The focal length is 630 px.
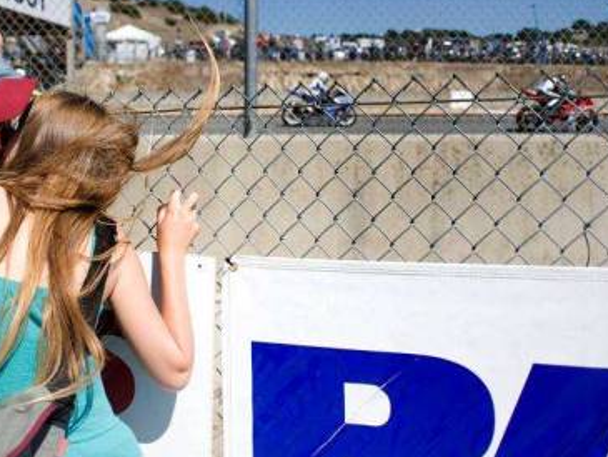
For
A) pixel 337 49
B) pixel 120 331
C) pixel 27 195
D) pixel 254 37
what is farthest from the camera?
pixel 337 49

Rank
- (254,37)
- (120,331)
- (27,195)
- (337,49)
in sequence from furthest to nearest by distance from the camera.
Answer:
(337,49) → (254,37) → (120,331) → (27,195)

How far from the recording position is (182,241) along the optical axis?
1.48 meters

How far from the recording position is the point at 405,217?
3.80 metres

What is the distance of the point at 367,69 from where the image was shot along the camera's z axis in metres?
4.21

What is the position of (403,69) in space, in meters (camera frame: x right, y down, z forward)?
(0.63, -1.02, 4.01)

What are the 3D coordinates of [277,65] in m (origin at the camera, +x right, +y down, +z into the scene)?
(-0.18, -1.09, 4.15)

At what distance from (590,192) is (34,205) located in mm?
3279

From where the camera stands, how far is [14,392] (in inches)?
48.5

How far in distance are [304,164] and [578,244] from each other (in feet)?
5.65

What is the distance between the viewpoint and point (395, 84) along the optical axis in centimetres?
464

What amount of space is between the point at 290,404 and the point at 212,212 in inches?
93.1

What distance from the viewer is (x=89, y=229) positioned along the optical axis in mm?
1282

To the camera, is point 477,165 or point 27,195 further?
point 477,165

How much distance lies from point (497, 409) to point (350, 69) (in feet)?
10.5

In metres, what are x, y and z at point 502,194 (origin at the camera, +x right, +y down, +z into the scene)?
(1.14, -0.21, 3.76)

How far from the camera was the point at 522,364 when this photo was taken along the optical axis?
4.92 ft

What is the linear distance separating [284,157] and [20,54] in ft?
33.7

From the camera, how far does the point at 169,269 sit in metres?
1.46

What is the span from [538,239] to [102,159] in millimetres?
3045

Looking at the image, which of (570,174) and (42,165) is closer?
(42,165)

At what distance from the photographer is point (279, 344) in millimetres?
1593

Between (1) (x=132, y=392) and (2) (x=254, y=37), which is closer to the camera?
(1) (x=132, y=392)
